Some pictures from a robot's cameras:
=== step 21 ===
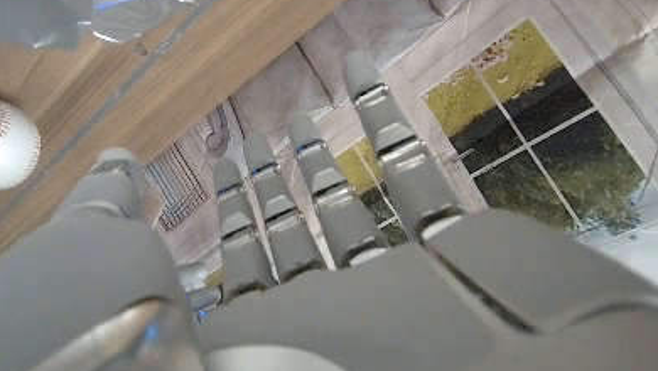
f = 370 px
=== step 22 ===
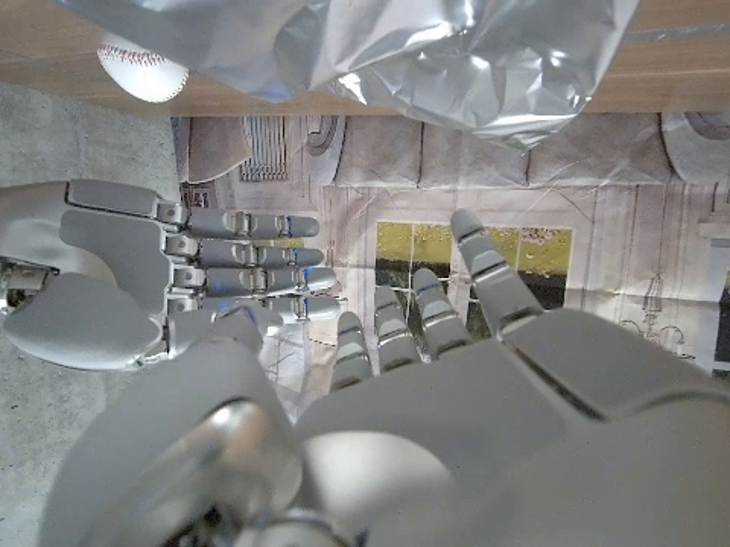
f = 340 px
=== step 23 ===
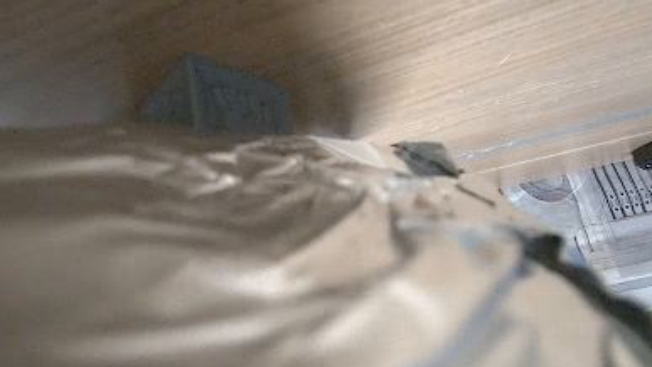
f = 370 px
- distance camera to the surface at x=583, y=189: 23.9 inches
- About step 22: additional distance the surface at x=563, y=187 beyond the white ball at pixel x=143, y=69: 10.2 inches
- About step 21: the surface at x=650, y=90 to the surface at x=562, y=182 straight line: 4.6 inches
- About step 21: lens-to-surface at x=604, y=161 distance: 19.5 inches
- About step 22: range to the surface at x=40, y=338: 6.0 inches
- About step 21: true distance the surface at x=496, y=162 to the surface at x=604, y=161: 4.1 inches
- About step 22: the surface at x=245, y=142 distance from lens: 31.1 inches
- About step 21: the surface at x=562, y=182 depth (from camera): 20.2 inches
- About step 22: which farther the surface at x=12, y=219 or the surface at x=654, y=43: The surface at x=654, y=43
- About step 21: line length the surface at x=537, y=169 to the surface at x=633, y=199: 3.6 inches
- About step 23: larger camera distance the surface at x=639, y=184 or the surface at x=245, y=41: The surface at x=639, y=184
